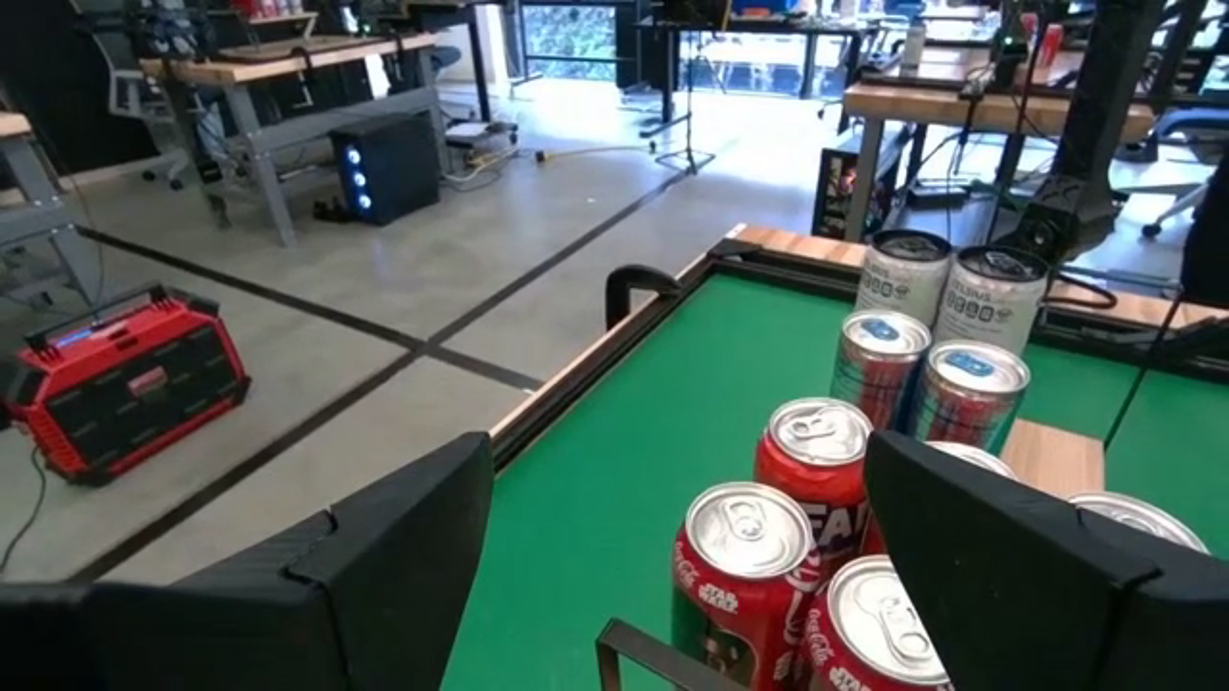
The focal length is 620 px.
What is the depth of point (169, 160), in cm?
435.8
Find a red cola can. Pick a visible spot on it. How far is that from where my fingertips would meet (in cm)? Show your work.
Where the fingertips would meet: pixel (678, 460), depth ~ 11.0 cm
Red cola can: pixel (744, 546), depth ~ 26.7 cm
Ahead = object depth - fingertip depth = 26.7 - 11.0 = 15.7 cm
Right of the fingertips ~ 4.3 cm
Down from the fingertips ~ 6.5 cm
Distance = sqrt(ahead**2 + right**2 + down**2) = sqrt(15.7**2 + 4.3**2 + 6.5**2) = 17.5 cm
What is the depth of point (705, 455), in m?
0.568
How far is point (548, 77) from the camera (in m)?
5.676
